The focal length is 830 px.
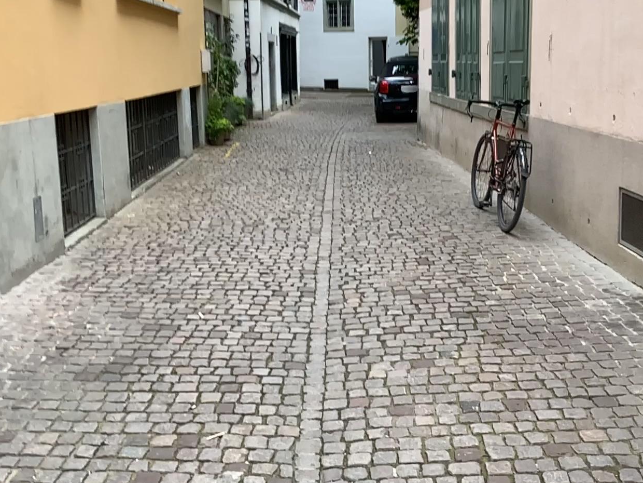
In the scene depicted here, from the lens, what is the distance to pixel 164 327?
15.2ft

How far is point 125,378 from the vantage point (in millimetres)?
3926

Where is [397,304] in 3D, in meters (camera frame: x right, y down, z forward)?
(0.46, 0.37, 4.97)

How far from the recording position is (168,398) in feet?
12.2

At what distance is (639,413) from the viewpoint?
3.36 meters

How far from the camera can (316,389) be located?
3789 millimetres

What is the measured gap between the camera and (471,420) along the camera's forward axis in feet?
11.2

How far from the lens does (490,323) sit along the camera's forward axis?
14.9 feet

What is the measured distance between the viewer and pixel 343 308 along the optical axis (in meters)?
4.94

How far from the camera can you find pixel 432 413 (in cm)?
350

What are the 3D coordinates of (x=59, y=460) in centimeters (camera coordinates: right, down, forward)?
(-97, 81, 315)

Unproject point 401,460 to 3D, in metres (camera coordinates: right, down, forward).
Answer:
(0.30, 0.81, 3.12)
